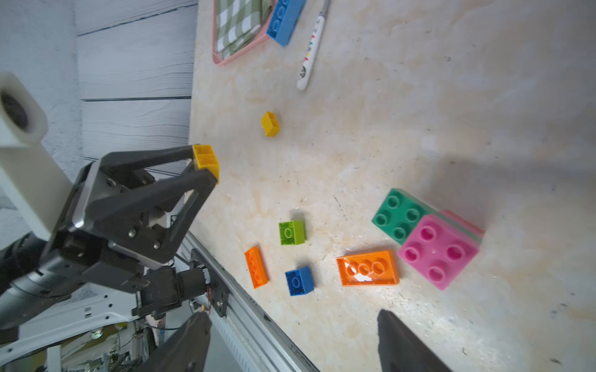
Suppose a cable pulls the blue square plastic brick at (x=299, y=278) and the pink top brick at (x=437, y=250) toward the lens at the same speed. Does the pink top brick at (x=437, y=250) arrive first? Answer in JSON.
=> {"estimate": "yes"}
Is it wrong to say the blue square plastic brick at (x=299, y=278) isn't to the left of the pink top brick at (x=437, y=250)? Answer in JSON.
=> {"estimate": "yes"}
If the gripper always grabs whichever remaining object is closest to the camera, would it grab the blue square plastic brick at (x=299, y=278) later than the pink top brick at (x=437, y=250)? Answer in JSON.
=> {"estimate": "yes"}
To help a person at the camera spot the blue square plastic brick at (x=299, y=278), should I tell them it's right or left of the pink top brick at (x=437, y=250)? Answer in JSON.
=> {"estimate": "left"}
